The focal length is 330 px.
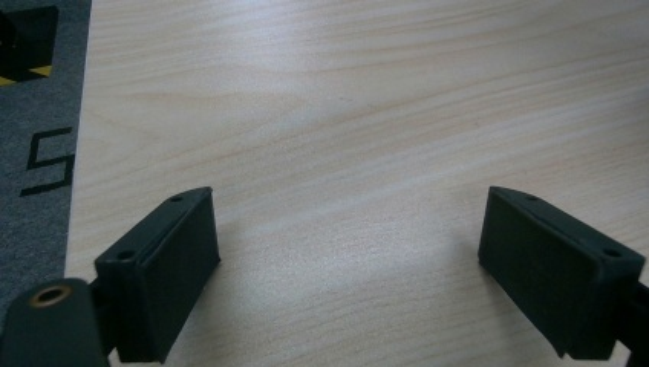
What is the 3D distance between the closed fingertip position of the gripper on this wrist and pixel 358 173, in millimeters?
12

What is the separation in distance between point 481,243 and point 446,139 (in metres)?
0.045

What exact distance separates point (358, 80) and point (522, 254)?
0.093 meters

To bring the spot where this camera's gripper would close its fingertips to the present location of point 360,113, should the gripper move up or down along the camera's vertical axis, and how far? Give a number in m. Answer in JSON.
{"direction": "up", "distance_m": 0.035}

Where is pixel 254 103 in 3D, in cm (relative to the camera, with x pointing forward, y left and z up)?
(13.3, 2.8, 3.2)

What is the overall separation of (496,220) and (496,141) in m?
0.053

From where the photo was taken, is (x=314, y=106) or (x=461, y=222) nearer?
(x=461, y=222)

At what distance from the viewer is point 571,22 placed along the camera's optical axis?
0.518 ft

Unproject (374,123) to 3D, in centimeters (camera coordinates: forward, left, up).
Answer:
(12.9, -1.9, 2.4)

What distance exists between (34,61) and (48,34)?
0.331ft

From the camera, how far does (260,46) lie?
0.488ft

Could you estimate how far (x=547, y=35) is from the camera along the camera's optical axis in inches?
6.03

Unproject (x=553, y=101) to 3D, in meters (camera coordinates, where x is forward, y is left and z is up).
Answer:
(0.134, -0.093, 0.033)

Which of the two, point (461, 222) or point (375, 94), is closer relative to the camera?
point (461, 222)

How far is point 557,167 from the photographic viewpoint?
11.9cm

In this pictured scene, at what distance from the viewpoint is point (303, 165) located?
0.119 metres

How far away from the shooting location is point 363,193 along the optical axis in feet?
0.375

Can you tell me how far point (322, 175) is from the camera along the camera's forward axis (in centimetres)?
11.8

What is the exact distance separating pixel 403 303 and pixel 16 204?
834 millimetres

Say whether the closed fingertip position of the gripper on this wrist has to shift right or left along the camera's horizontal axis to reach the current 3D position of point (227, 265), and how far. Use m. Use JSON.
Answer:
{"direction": "left", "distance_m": 0.040}

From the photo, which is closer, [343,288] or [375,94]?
[343,288]

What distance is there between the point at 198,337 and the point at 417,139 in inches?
3.83

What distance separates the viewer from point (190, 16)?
0.520ft

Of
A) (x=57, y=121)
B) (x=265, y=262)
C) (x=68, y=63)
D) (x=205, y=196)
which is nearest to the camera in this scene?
(x=205, y=196)

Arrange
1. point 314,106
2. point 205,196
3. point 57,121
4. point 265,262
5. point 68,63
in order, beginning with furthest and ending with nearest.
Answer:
point 68,63 > point 57,121 > point 314,106 > point 265,262 > point 205,196

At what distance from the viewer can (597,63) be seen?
145 mm

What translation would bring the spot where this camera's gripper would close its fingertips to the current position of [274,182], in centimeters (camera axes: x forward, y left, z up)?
(0.3, 2.7, 0.8)
